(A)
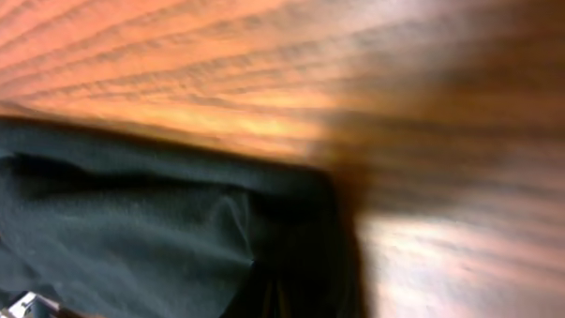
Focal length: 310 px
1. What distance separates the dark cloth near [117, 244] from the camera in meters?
0.140 meters.
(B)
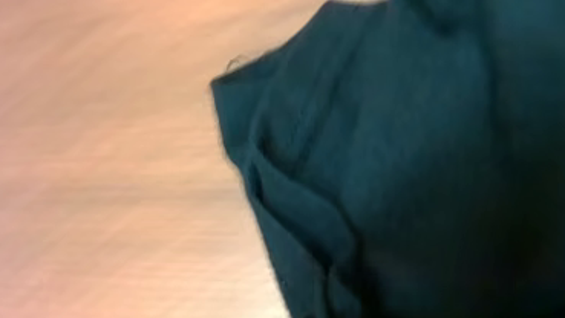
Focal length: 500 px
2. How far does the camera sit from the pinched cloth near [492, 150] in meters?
0.182 meters.
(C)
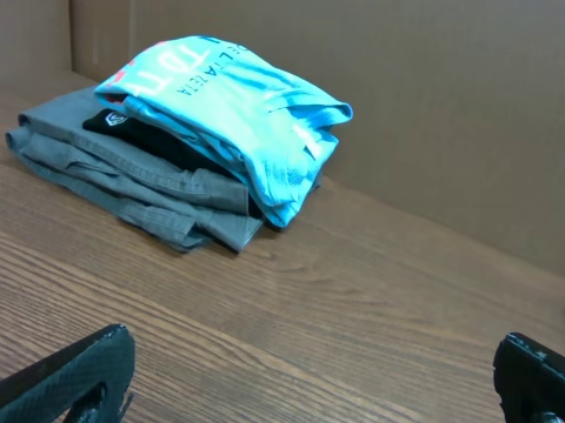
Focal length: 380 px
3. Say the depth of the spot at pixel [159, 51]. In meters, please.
0.424 meters.
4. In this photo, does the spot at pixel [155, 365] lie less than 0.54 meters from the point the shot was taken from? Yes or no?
Yes.
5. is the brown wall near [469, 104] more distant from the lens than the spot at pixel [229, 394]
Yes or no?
Yes.
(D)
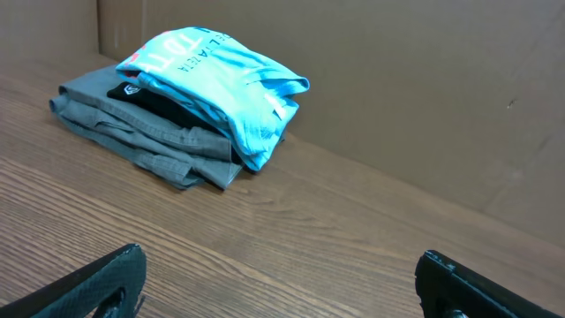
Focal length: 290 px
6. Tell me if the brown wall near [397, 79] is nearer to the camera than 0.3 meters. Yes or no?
No.
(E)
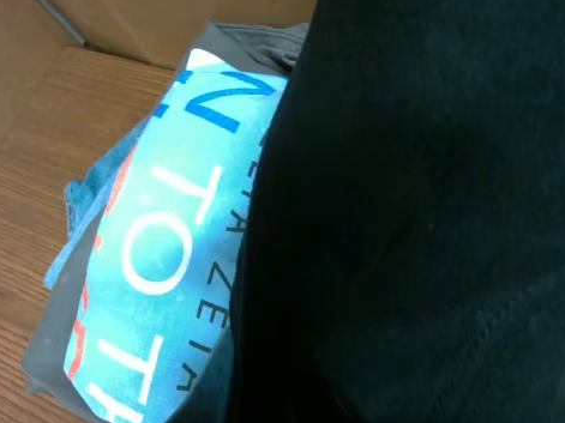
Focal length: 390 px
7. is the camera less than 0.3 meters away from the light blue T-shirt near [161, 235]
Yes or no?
Yes.
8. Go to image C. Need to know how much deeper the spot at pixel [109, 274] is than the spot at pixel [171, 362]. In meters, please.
0.052 meters.
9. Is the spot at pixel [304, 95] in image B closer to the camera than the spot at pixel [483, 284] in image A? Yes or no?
No.
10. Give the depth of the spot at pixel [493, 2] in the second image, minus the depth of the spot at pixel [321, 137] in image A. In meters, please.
0.110 meters.
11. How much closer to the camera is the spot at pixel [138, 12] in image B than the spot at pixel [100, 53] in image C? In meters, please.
0.386 meters.
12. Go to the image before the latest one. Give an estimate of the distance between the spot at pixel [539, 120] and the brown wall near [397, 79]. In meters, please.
0.261 meters.
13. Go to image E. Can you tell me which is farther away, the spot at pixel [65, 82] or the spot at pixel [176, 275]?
The spot at pixel [65, 82].
